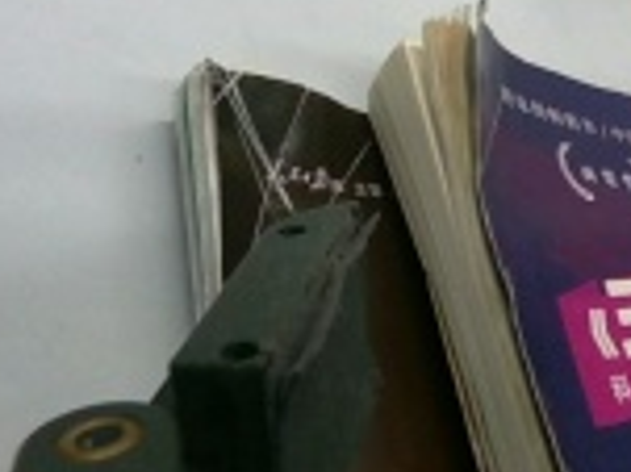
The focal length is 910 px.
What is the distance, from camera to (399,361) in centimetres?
16.2

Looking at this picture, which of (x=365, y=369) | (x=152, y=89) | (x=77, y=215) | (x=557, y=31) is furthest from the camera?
(x=557, y=31)

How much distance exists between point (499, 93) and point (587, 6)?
0.112 meters

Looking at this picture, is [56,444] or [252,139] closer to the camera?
[56,444]

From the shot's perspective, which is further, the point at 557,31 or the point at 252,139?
the point at 557,31

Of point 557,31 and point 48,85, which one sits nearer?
point 48,85

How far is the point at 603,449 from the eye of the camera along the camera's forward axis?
14.1 cm

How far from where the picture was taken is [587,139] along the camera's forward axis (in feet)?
0.612

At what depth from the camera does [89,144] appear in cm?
17.2

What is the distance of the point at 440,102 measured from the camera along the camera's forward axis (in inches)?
6.51

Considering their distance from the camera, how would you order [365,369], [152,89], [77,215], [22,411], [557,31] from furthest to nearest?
[557,31], [152,89], [77,215], [22,411], [365,369]

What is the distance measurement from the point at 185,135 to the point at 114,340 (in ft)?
0.126

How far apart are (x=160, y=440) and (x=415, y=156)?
109 millimetres

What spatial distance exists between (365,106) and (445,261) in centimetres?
5.7

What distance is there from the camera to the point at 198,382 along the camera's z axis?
72 millimetres

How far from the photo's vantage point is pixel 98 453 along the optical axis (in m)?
0.069

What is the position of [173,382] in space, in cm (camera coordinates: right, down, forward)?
(-1.0, 1.1, 7.3)

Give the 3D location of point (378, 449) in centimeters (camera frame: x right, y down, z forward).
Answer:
(1.1, 3.5, 15.1)

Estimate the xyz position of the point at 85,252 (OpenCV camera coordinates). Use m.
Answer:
(-0.036, 0.003, 0.160)

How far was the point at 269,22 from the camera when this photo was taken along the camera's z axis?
0.207 metres

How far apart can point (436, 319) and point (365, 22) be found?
84 mm

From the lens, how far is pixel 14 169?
0.164m
